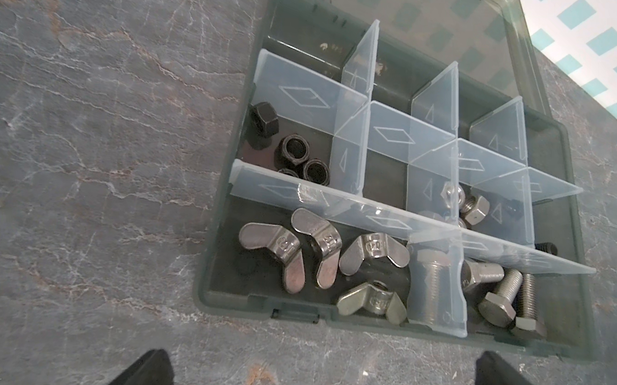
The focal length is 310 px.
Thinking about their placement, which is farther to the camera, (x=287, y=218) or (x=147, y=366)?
(x=287, y=218)

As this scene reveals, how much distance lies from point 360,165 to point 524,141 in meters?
0.160

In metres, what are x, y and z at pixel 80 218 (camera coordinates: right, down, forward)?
(-0.127, 0.014, 0.176)

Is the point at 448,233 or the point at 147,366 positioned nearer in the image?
the point at 147,366

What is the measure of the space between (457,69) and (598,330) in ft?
0.992

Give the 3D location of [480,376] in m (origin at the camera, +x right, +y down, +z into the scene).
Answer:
(0.049, 0.049, 0.086)

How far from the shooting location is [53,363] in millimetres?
156

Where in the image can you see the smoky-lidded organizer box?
[234,305]

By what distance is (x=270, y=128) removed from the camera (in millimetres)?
210

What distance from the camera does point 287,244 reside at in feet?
0.637

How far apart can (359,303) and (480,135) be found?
199 millimetres

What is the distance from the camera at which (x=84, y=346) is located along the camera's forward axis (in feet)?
0.533

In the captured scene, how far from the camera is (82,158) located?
18.4 cm

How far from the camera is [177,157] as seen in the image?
20.3 centimetres

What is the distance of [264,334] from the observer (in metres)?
0.194

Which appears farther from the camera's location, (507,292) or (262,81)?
(507,292)

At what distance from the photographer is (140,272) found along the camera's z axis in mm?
179

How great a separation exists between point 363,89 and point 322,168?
57 mm
